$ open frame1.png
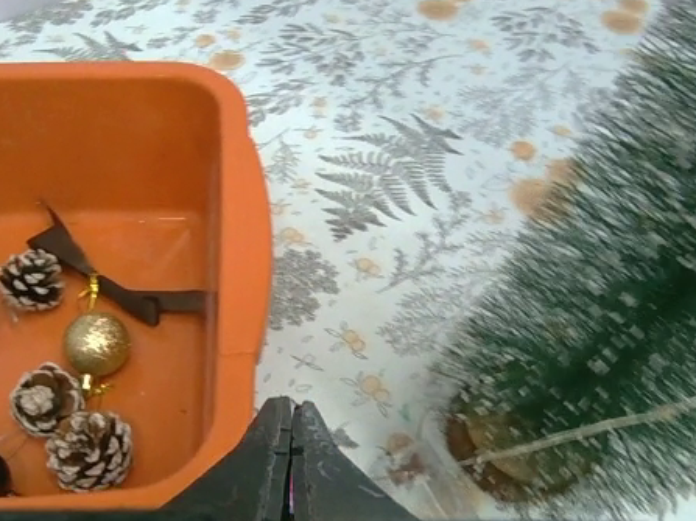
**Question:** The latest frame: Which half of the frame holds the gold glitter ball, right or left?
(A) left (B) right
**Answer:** A

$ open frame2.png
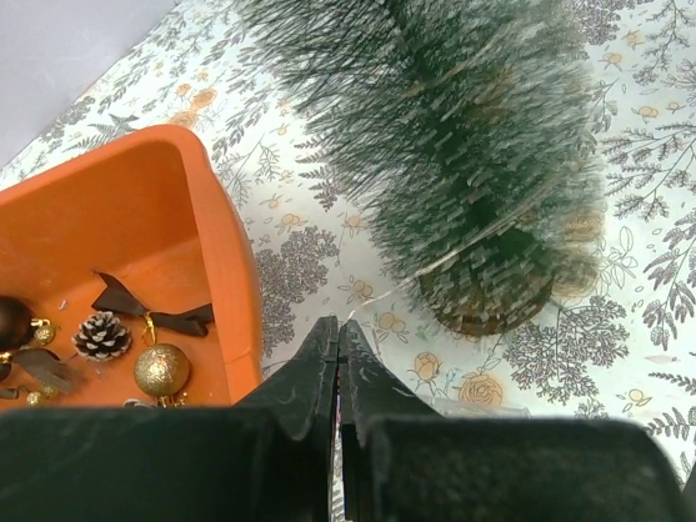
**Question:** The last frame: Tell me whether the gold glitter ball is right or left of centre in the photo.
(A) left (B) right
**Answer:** A

